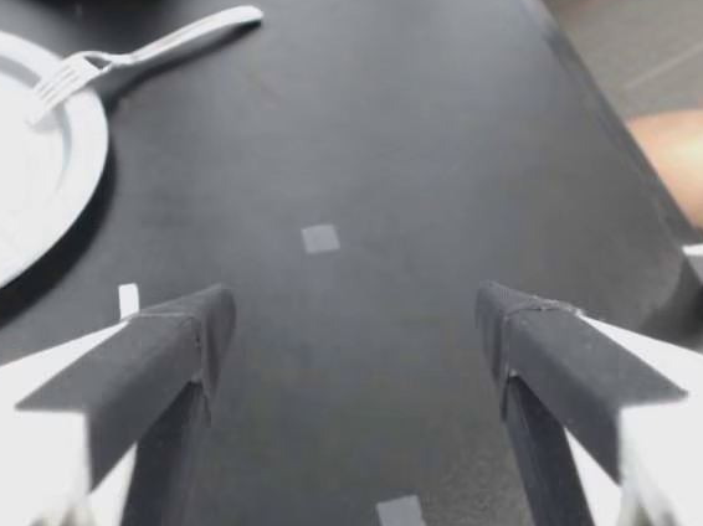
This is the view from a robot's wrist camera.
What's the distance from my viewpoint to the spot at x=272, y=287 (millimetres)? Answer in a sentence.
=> The camera is 410 mm from the spot at x=272, y=287.
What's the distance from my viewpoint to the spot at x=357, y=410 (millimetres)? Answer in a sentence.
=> The camera is 371 mm from the spot at x=357, y=410.
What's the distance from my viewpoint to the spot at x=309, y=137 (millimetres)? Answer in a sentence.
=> The camera is 476 mm from the spot at x=309, y=137.
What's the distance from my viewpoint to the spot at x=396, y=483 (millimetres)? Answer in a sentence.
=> The camera is 350 mm from the spot at x=396, y=483.
